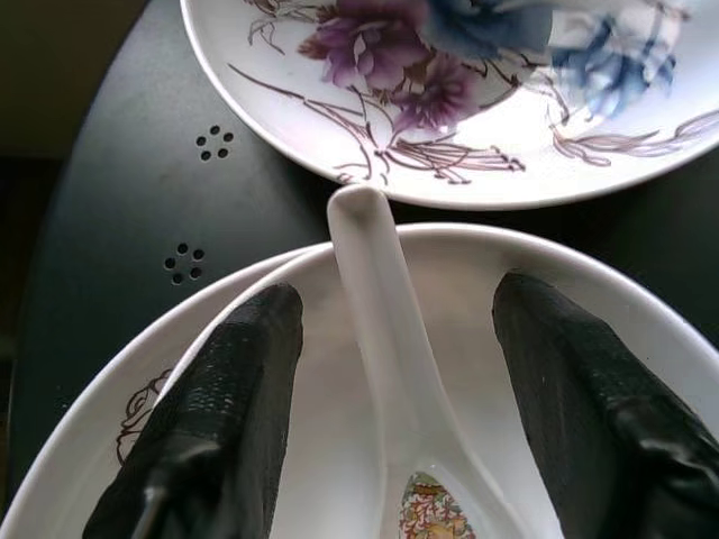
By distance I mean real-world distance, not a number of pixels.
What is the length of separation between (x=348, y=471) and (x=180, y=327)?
59 millimetres

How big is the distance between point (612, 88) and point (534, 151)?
0.040 meters

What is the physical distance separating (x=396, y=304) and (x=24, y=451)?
15.4 centimetres

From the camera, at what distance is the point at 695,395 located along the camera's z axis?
0.097m

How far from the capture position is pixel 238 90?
157 millimetres

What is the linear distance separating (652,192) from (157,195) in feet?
0.614

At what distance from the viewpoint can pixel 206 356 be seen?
69 millimetres

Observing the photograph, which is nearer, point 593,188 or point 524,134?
point 593,188

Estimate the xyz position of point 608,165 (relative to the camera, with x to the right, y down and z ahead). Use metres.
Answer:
(0.080, -0.032, 0.145)

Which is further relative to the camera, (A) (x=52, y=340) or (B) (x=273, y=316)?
(A) (x=52, y=340)

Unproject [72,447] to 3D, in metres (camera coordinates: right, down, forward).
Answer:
(-0.077, 0.050, 0.122)

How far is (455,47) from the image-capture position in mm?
176

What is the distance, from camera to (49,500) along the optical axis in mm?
123

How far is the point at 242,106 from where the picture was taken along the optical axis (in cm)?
14.6

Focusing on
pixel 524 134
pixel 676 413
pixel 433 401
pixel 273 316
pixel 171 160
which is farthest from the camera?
pixel 171 160

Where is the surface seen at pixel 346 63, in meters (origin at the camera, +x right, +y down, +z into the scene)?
(-0.005, -0.079, 0.178)

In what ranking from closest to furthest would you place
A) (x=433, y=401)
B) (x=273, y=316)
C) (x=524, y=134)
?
1. (x=273, y=316)
2. (x=433, y=401)
3. (x=524, y=134)

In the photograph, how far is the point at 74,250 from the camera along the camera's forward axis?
185 mm

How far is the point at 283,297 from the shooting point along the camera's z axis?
0.096 metres

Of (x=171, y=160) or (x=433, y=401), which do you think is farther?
(x=171, y=160)

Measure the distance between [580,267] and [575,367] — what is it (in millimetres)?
44

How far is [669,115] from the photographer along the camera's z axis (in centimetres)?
15.1

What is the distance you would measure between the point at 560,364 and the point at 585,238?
0.098m
